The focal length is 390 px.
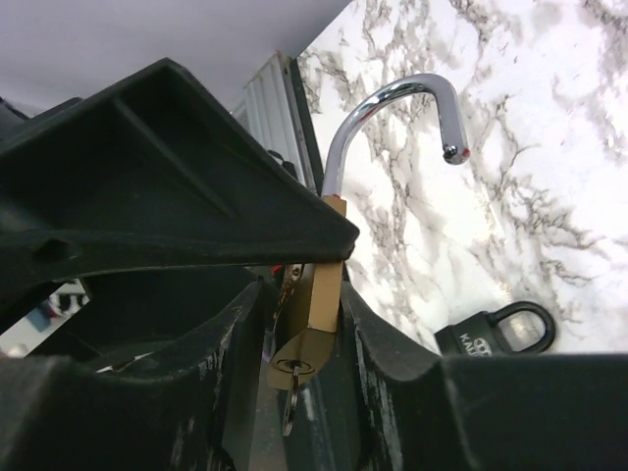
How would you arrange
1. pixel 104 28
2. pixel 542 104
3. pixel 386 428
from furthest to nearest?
pixel 104 28 > pixel 542 104 > pixel 386 428

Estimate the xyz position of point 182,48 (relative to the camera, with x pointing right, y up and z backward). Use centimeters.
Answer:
(-19.8, 27.7, -56.1)

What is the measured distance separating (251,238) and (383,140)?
354 millimetres

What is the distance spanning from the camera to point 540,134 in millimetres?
316

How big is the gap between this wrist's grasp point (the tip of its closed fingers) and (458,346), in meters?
0.219

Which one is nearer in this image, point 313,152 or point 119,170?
point 119,170

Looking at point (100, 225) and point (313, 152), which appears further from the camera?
point (313, 152)

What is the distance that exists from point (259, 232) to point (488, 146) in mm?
303

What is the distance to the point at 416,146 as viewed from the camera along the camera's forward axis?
0.401 meters

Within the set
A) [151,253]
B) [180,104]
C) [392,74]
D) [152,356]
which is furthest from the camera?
[392,74]

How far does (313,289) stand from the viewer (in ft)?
0.372

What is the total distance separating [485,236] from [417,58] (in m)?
0.210

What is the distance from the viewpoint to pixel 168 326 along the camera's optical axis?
0.160 meters

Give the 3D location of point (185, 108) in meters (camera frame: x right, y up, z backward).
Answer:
(-0.041, 0.041, -0.121)

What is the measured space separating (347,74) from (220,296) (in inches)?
15.71

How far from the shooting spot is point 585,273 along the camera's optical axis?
0.283 m

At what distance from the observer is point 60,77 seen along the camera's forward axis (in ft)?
1.839

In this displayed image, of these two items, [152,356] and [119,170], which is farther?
[119,170]

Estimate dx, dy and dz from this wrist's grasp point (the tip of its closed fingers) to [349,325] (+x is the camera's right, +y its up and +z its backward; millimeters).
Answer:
(15, -3, 51)

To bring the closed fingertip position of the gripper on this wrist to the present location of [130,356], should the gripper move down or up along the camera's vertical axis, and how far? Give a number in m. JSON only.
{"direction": "down", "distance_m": 0.029}

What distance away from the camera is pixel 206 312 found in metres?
0.167

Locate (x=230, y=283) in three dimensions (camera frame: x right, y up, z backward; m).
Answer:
(-0.040, -0.021, -0.177)

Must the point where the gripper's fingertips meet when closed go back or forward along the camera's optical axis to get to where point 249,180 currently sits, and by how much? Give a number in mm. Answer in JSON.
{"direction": "back", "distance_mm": 30}

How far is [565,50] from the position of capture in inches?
12.22

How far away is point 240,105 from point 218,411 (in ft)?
2.147

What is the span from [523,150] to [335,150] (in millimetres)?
240

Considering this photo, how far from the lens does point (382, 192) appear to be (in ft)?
1.394
